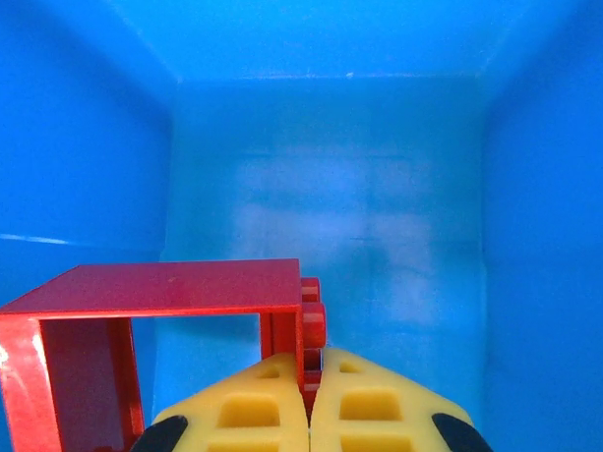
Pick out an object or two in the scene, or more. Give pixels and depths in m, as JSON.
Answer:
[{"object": "bright blue plastic bin", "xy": [331, 187], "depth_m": 0.152}]

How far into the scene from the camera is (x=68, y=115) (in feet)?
0.36

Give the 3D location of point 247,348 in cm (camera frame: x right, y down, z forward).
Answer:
(-2.1, 4.8, 14.9)

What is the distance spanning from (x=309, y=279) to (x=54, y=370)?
0.06 meters

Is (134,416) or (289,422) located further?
(134,416)

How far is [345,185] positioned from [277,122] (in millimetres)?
38

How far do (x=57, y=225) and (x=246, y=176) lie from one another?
0.232 feet

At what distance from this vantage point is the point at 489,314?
5.36 inches

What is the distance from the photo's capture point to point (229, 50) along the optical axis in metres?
0.14

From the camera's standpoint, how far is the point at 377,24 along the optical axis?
0.415 feet

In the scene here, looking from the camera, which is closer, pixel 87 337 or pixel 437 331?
pixel 87 337

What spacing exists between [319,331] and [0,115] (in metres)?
0.09

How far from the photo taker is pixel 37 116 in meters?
0.10

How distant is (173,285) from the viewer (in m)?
0.08

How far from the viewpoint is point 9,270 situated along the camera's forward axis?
3.64 inches

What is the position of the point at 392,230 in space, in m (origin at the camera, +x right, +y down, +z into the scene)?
(0.035, 0.002, 0.148)

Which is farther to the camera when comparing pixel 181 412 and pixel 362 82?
pixel 362 82

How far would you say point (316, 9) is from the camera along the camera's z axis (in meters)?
0.12
